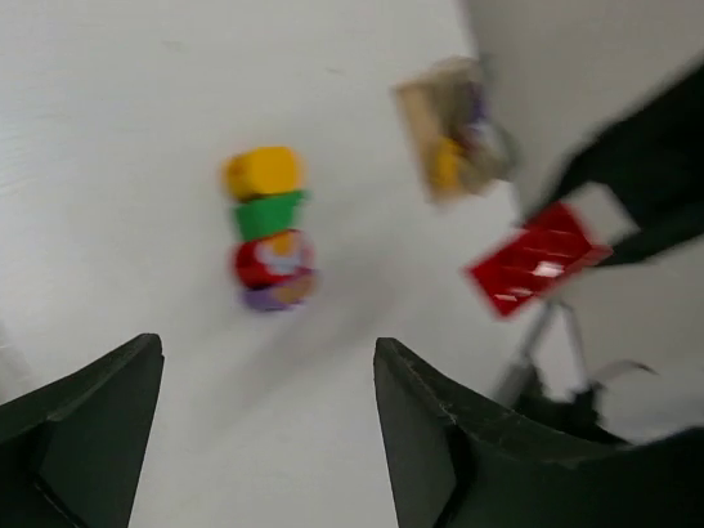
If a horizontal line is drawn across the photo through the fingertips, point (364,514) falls below it.
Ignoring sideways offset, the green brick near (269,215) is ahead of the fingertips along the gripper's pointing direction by 0.220 metres.
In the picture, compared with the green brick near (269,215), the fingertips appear lower.
